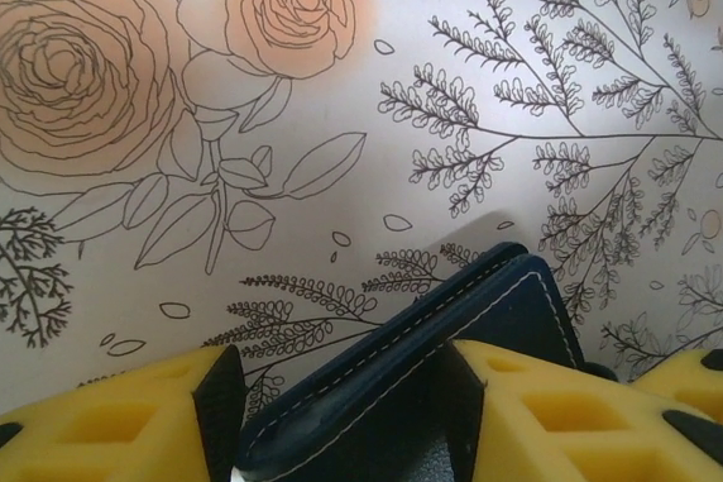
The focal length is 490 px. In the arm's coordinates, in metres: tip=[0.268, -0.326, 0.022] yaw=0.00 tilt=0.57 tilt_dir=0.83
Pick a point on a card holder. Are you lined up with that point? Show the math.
Card holder: at (427, 359)
Spot straight below the gripper: (339, 363)
Error right in the image: about 0.016 m
Error up in the image: about 0.000 m
Image right, in the arm's axes = (cos(yaw), sin(yaw)) = (cos(0.00), sin(0.00)) = (1.000, 0.000)
Image up, in the arm's axes = (-sin(yaw), cos(yaw)) = (0.000, 1.000)
Move = error right * image right + error up * image up = 0.016 * (1.000, 0.000) + 0.000 * (0.000, 1.000) = (0.016, 0.000) m
Target = tip + move = (0.268, -0.326) + (0.016, 0.000) = (0.284, -0.326) m
Length of the move = sqrt(0.016^2 + 0.000^2) = 0.016 m
Lined up (within 0.02 m)? 0.016 < 0.02, so yes
